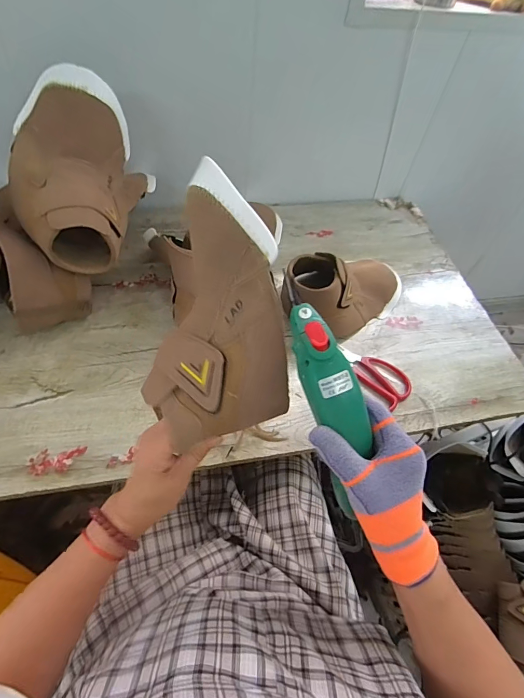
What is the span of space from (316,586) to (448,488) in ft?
1.588

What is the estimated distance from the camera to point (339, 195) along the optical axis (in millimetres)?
936

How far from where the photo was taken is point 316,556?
0.498 meters

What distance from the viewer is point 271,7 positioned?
2.138ft

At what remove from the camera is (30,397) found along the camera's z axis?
559 mm

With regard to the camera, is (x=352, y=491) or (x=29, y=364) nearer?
(x=352, y=491)

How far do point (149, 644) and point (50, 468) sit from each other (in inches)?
12.65

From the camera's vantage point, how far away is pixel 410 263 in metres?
0.838

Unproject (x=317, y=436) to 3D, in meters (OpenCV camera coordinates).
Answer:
(0.043, 0.067, 0.284)

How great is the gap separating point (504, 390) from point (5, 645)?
74.9 cm

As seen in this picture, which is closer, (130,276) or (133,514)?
(133,514)

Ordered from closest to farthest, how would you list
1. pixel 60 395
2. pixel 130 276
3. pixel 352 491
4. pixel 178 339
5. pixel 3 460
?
1. pixel 352 491
2. pixel 178 339
3. pixel 3 460
4. pixel 60 395
5. pixel 130 276

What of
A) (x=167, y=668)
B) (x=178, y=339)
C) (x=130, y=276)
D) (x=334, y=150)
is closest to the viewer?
(x=167, y=668)

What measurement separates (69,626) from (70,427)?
0.276 metres

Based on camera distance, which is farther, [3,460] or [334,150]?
[334,150]

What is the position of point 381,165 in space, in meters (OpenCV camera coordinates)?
(0.288, -0.442, 0.886)

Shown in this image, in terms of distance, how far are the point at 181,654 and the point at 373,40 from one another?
934 millimetres

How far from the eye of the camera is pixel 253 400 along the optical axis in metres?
0.323

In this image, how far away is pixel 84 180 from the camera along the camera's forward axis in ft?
1.741

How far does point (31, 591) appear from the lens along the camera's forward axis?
1.049ft

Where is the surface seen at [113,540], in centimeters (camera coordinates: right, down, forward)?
(-13.4, 17.3, 33.2)

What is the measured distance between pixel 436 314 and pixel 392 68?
49.4 cm

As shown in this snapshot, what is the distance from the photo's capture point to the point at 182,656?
239 mm
